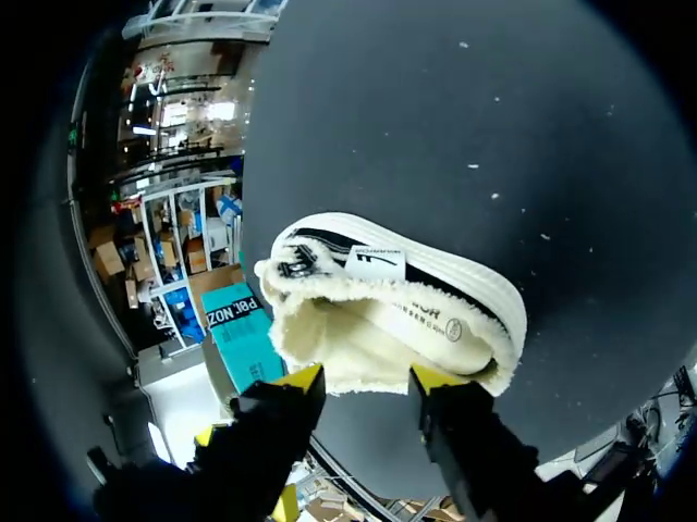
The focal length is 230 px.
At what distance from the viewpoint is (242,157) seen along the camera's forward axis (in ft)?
6.711

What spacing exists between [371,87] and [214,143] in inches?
177.21

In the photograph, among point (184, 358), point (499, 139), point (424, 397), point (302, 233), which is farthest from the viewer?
point (184, 358)

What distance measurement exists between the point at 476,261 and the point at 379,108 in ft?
0.476

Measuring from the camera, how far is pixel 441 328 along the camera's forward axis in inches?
5.68

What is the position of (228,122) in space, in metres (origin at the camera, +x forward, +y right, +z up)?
(2.595, -2.228, 2.572)

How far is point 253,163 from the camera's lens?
0.377 meters

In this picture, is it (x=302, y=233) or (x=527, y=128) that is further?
(x=302, y=233)

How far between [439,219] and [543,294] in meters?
0.087

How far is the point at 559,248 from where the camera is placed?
94mm

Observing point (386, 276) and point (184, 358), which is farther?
point (184, 358)

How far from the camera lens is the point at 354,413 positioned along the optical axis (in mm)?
331

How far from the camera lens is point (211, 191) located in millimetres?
2016

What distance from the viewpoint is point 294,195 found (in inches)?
11.10

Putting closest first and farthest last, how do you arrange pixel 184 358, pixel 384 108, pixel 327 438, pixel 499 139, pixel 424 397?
pixel 424 397, pixel 499 139, pixel 384 108, pixel 327 438, pixel 184 358

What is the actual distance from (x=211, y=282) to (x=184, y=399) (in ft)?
7.285

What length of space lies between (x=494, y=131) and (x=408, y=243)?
102 mm

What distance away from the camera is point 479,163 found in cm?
11.6

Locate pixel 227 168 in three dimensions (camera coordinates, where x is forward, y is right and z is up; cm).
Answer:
(212.4, -162.1, 131.5)

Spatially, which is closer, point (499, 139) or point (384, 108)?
point (499, 139)

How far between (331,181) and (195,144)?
4.952 meters

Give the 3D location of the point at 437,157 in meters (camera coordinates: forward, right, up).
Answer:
(0.135, 0.050, 0.083)

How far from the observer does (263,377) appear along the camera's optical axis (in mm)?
518
